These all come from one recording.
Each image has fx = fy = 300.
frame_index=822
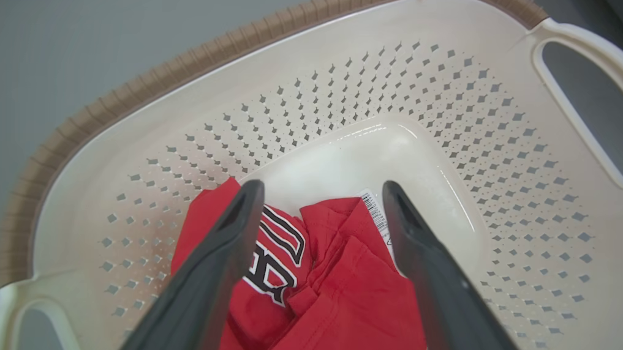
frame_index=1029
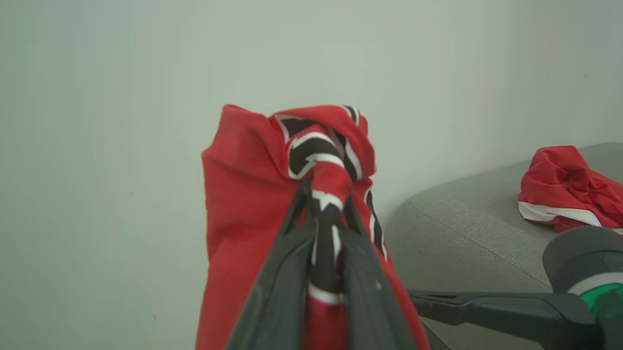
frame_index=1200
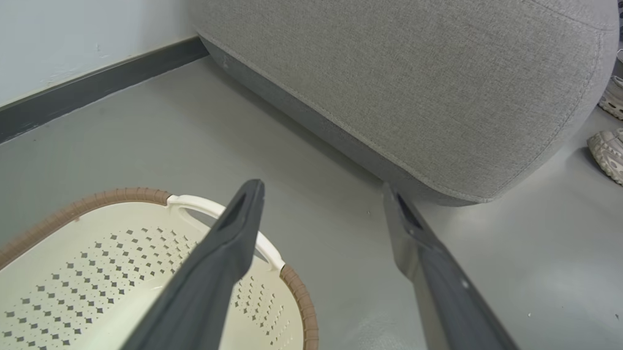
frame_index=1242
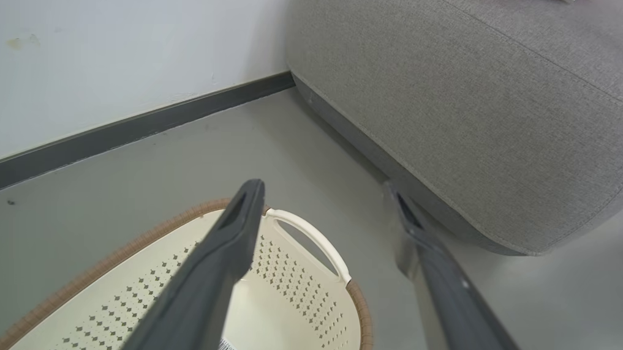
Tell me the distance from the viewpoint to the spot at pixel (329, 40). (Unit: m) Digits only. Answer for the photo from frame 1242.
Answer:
0.483
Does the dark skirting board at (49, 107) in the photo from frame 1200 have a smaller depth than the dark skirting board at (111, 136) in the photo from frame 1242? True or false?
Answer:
True.
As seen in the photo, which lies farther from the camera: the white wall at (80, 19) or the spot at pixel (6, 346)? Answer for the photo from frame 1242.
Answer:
white wall at (80, 19)
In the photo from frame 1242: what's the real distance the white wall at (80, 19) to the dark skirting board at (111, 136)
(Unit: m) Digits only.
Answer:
0.198
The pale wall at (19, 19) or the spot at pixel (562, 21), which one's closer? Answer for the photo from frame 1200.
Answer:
spot at pixel (562, 21)
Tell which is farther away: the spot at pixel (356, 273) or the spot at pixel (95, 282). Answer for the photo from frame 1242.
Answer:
spot at pixel (356, 273)
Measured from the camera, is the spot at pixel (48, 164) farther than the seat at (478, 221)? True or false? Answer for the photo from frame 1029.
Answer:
False.
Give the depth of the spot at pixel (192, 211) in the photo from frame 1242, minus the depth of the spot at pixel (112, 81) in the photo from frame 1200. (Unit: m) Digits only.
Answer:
-0.190
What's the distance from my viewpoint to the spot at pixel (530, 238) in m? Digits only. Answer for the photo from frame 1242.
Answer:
0.374
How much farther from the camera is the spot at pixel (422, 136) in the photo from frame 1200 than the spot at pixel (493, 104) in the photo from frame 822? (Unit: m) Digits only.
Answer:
0.128
